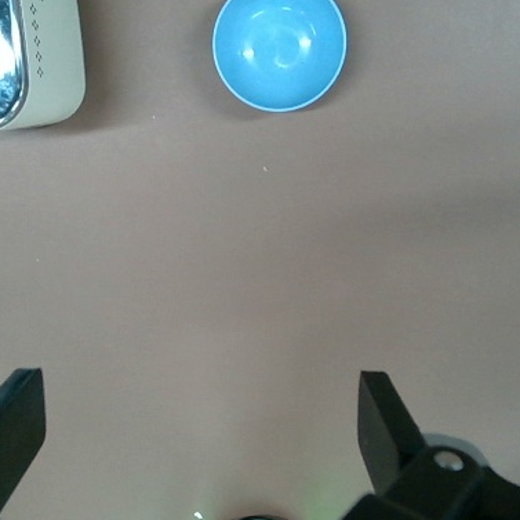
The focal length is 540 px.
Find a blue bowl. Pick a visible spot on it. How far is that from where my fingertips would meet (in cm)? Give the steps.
Where the fingertips would meet: pixel (201, 403), depth: about 16.4 cm
Blue bowl: pixel (280, 31), depth: about 57.0 cm
Forward = object depth - fingertip depth = 57.0 - 16.4 = 40.6 cm
Right of the fingertips: about 5.9 cm
Down from the fingertips: about -24.5 cm
Straight-line distance = sqrt(forward^2 + right^2 + down^2) = sqrt(40.6^2 + 5.9^2 + (-24.5)^2) = 47.8 cm
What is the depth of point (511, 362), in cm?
64.6
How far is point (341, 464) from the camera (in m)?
0.683
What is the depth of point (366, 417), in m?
0.142
